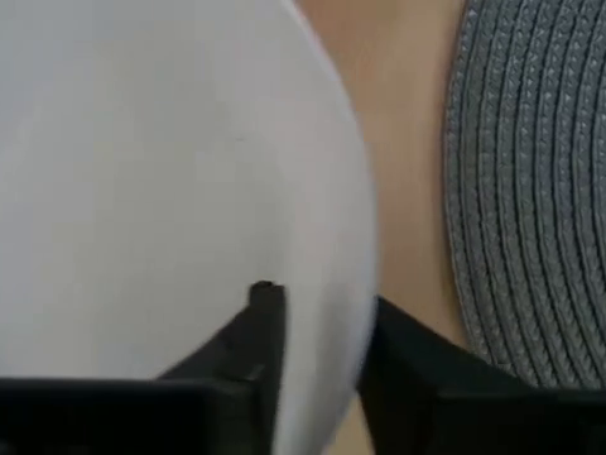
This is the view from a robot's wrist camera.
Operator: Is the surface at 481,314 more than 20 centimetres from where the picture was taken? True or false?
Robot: false
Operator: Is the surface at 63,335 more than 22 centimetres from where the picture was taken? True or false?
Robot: false
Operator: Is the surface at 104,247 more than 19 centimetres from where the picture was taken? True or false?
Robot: false
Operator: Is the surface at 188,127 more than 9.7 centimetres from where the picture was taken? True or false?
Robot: true
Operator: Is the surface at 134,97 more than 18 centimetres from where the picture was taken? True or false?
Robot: false
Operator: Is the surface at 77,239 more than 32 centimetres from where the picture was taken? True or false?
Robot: false
